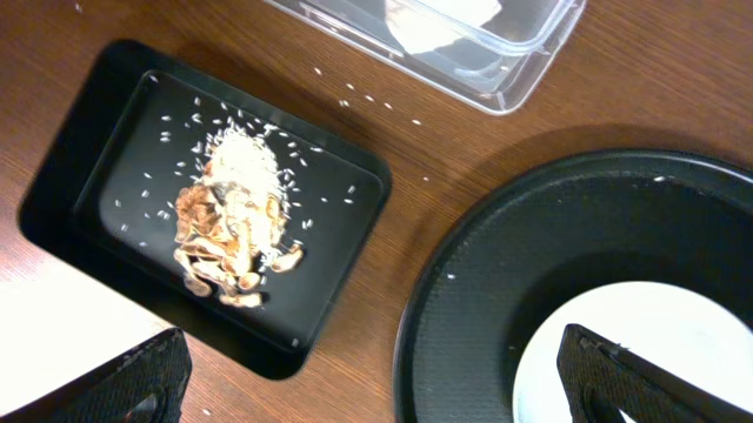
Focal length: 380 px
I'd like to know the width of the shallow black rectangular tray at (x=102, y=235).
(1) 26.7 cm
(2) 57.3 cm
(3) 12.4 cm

(1)

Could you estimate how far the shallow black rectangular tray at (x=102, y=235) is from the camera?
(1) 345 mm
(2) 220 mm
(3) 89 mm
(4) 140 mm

(1)

